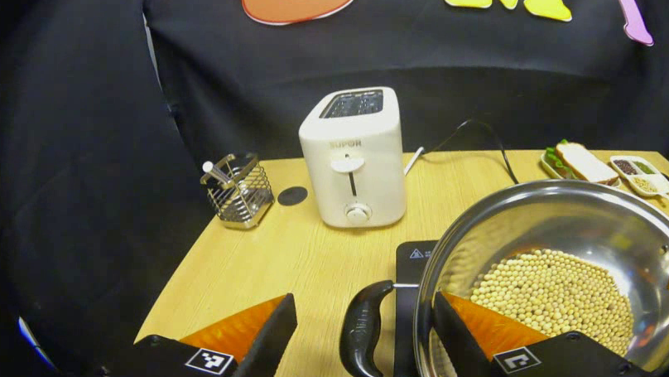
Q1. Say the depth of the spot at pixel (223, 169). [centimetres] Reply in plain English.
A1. The distance from the camera to the spot at pixel (223, 169) is 40.2 cm.

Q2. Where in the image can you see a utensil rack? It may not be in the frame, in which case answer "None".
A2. (241, 193)

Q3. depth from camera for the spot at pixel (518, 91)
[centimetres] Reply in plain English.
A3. The camera depth at the spot at pixel (518, 91) is 43.6 cm.

